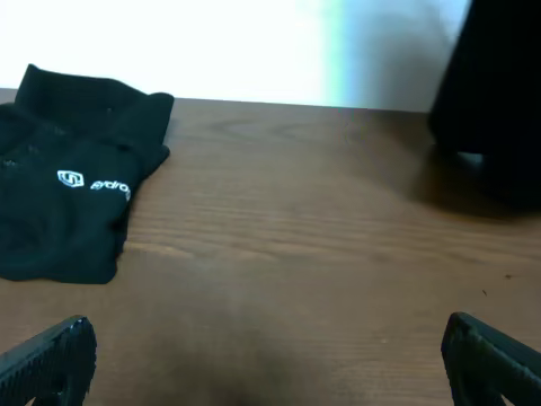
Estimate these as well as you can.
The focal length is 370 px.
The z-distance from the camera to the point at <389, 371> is 26 centimeters.
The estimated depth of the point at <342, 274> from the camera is 32 centimeters.
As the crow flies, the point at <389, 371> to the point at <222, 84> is 48 centimeters.
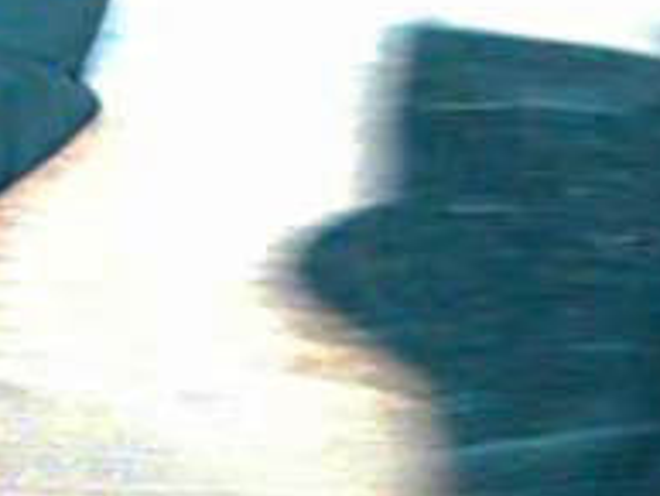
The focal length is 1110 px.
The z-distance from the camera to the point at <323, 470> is 31 centimeters.
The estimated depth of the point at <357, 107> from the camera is 46 centimeters.
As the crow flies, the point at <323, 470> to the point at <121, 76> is 23 centimeters.
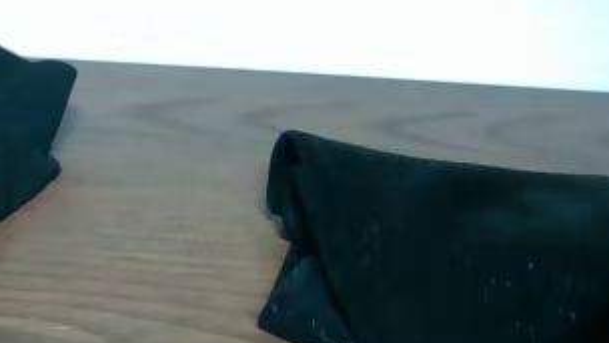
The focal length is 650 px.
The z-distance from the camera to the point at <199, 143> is 49 centimeters.
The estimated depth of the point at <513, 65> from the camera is 67 centimeters.
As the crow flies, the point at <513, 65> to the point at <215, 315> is 45 centimeters.
